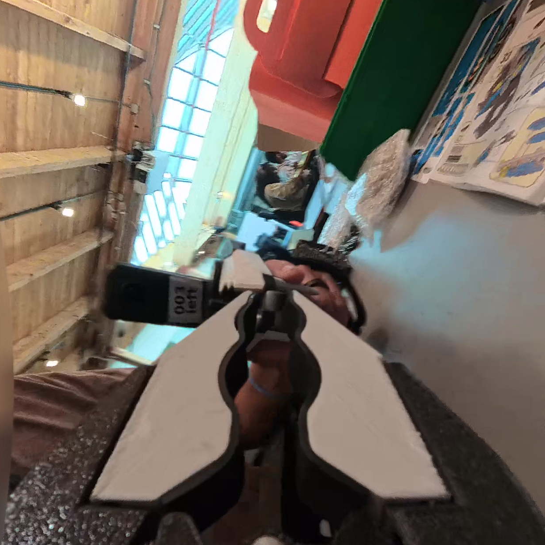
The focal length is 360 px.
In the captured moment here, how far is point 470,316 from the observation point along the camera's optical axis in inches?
8.00

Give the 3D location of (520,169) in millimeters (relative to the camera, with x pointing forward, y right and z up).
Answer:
(205, 134, 52)

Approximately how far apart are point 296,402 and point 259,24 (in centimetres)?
68.2

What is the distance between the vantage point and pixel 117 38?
434.0 cm

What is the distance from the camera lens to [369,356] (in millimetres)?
95

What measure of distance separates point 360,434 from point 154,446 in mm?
43

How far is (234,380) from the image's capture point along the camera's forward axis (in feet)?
0.323

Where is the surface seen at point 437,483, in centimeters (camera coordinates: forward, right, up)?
(6.0, 3.0, -3.9)

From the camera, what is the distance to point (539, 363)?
0.473 ft

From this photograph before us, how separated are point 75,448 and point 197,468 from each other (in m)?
0.026

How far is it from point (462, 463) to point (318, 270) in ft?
0.914

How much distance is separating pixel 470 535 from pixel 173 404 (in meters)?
0.063

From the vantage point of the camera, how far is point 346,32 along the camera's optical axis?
2.245 feet

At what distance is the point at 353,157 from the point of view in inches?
20.80

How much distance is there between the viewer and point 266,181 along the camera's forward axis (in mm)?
3469

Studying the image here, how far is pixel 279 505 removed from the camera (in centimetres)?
30.3

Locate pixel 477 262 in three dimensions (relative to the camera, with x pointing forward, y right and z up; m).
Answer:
(0.224, 0.127, 0.003)
